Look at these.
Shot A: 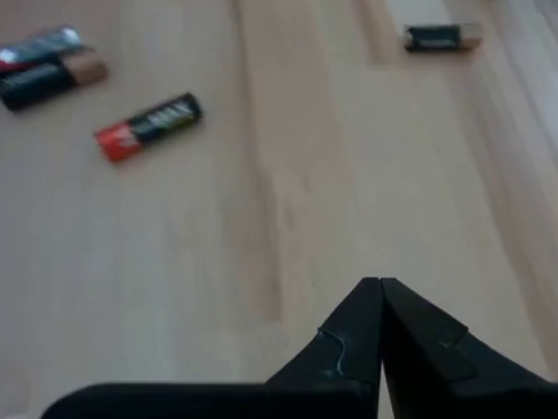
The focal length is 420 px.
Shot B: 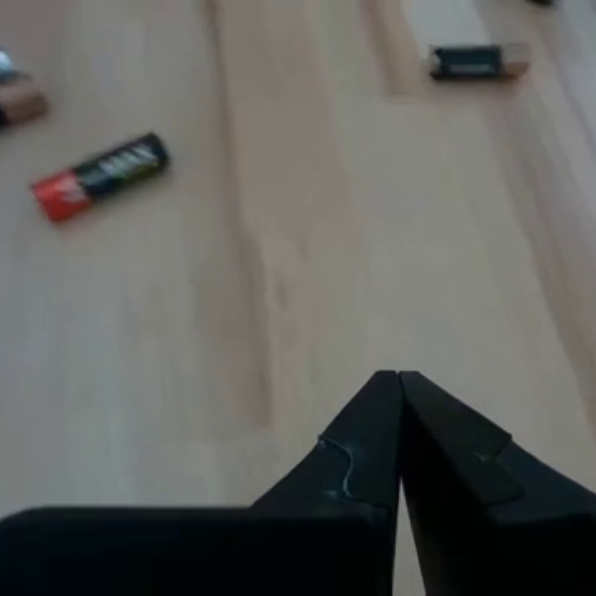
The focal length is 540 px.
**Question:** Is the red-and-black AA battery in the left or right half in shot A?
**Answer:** left

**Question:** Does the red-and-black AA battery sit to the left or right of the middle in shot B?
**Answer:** left

